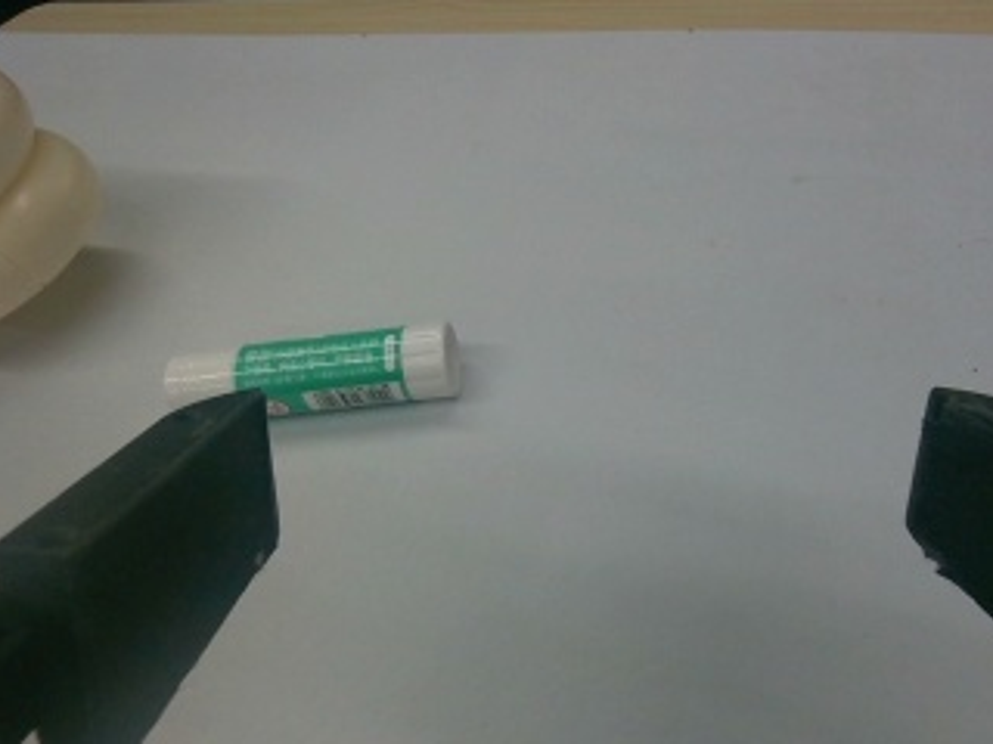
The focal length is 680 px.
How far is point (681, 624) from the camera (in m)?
0.173
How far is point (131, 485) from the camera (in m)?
0.066
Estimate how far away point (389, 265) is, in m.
0.277
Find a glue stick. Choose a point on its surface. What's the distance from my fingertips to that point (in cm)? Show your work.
Where the fingertips would meet: at (579, 410), depth ≈ 11.2 cm
Glue stick: at (389, 364), depth ≈ 21.4 cm
Ahead = object depth − fingertip depth = 21.4 − 11.2 = 10.2 cm
Right of the fingertips ≈ -5.2 cm
Down from the fingertips ≈ -0.9 cm
Straight-line distance = √(ahead² + right² + down²) = √(10.2² + (-5.2)² + (-0.9)²) = 11.5 cm
